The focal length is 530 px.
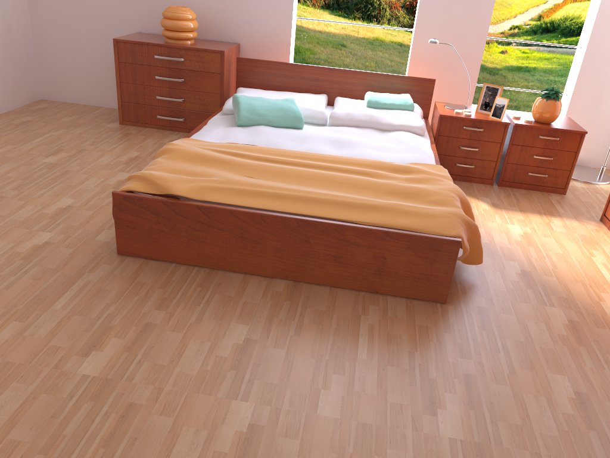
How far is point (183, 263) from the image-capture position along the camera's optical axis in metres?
2.28

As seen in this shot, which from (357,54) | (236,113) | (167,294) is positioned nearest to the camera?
(167,294)

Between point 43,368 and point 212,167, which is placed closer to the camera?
point 43,368

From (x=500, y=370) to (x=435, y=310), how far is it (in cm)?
37

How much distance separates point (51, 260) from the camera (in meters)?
2.22

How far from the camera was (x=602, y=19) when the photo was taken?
142 inches

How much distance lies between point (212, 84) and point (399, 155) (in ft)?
5.21

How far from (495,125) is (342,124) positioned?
0.97m

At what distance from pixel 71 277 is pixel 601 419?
1.98 metres

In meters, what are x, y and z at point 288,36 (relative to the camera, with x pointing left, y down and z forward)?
(0.13, -1.43, 3.94)

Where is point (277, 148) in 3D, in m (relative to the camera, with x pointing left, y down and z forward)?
(0.14, -0.41, 2.72)

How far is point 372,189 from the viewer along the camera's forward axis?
2.36m

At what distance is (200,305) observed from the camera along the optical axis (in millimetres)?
2034

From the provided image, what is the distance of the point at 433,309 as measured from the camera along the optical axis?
84.2 inches

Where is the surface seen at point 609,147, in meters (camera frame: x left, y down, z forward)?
(-2.18, -0.58, 3.78)

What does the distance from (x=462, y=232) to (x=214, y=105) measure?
7.63 feet

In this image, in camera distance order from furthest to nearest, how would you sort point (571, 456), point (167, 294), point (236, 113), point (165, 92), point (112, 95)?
point (112, 95), point (165, 92), point (236, 113), point (167, 294), point (571, 456)

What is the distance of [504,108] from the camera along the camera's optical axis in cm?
329

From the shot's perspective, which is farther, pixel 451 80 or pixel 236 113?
pixel 451 80

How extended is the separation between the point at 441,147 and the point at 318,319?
1.87 metres

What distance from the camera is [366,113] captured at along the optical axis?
11.0 feet

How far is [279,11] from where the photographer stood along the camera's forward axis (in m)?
3.87
